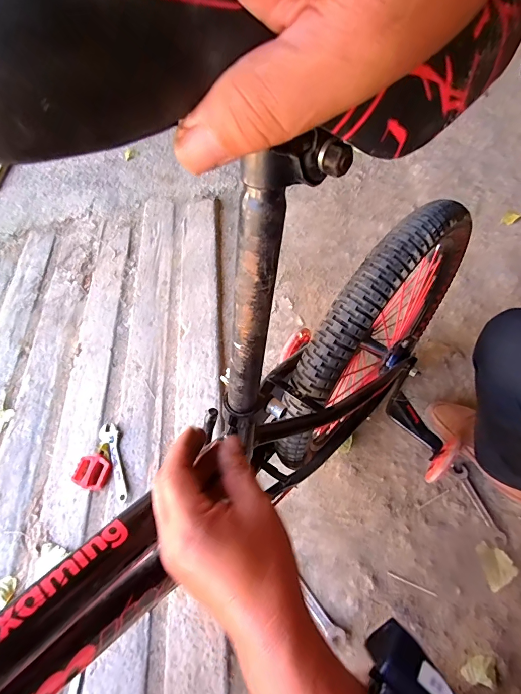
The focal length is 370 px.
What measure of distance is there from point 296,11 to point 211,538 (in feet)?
0.825

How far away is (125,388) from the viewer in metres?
0.958

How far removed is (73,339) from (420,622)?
3.454ft

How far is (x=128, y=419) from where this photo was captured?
35.75 inches

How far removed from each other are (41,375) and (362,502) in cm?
87.7

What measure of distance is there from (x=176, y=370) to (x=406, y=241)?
68.9 centimetres

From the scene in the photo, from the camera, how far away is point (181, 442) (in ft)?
0.899

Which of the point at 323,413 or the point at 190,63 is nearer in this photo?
the point at 190,63

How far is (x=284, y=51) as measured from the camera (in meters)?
0.097

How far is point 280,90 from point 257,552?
0.242 meters

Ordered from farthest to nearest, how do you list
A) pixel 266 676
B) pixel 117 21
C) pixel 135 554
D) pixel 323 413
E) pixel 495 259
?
pixel 495 259 > pixel 323 413 > pixel 135 554 > pixel 266 676 > pixel 117 21

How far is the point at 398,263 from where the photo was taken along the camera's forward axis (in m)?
0.424

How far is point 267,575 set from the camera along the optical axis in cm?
23.3

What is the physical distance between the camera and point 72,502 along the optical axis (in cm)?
82.6

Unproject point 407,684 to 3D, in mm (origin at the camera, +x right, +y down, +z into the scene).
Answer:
(91, 209, 228)

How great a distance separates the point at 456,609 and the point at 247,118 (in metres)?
0.848

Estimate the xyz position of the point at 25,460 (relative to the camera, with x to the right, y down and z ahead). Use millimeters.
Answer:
(-568, 275, 892)

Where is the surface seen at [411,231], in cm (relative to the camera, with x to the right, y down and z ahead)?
(17.8, -13.6, 43.4)

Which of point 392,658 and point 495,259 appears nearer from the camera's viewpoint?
point 392,658

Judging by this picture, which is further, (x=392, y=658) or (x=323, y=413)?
(x=323, y=413)

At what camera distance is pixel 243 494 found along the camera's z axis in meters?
0.259

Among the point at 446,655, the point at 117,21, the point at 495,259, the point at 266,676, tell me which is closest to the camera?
the point at 117,21

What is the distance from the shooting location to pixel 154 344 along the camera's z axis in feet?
3.321
